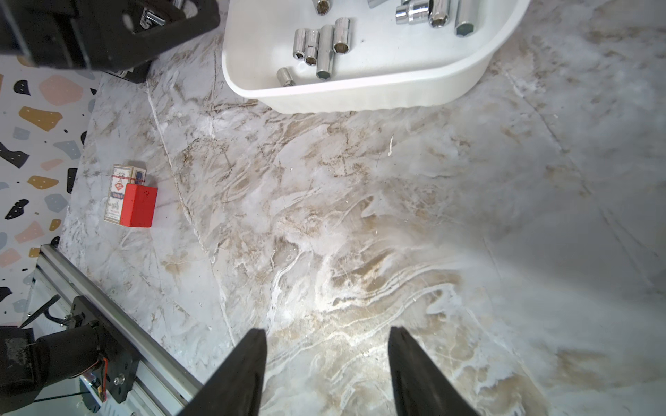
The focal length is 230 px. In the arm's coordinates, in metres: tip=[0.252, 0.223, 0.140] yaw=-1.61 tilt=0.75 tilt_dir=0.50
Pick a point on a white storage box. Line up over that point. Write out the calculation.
White storage box: pixel (378, 95)
Where the gripper would land: (391, 289)
Error right in the image: about 0.006 m (as if seen from straight overhead; perspective puts the point's pixel left of the landing spot)
Error up in the image: about 0.145 m
Image right, in the arm's axes = (cos(yaw), sin(yaw)) = (cos(-1.61), sin(-1.61)) = (-0.039, -0.999)
Image up, in the arm's axes = (-sin(yaw), cos(yaw)) = (0.999, -0.039)
Move = error right * image right + error up * image up = 0.006 * (-0.039, -0.999) + 0.145 * (0.999, -0.039) = (0.145, -0.012) m
Target = tip + move = (0.252, 0.223) + (0.145, -0.012) = (0.397, 0.211) m
Distance to move = sqrt(0.145^2 + (-0.012)^2) = 0.145 m
Lined up to begin with (within 0.02 m)? 0.145 >= 0.02, so no
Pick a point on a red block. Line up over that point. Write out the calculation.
Red block: pixel (138, 205)
Where the gripper would land: (391, 289)
Error right in the image: about -0.358 m
Error up in the image: about 0.090 m
Image right, in the arm's axes = (cos(yaw), sin(yaw)) = (cos(-1.61), sin(-1.61)) = (-0.039, -0.999)
Image up, in the arm's axes = (-sin(yaw), cos(yaw)) = (0.999, -0.039)
Move = error right * image right + error up * image up = -0.358 * (-0.039, -0.999) + 0.090 * (0.999, -0.039) = (0.104, 0.354) m
Target = tip + move = (0.252, 0.223) + (0.104, 0.354) = (0.356, 0.577) m
Distance to move = sqrt(0.104^2 + 0.354^2) = 0.369 m
Lined up to begin with (within 0.02 m)? 0.369 >= 0.02, so no
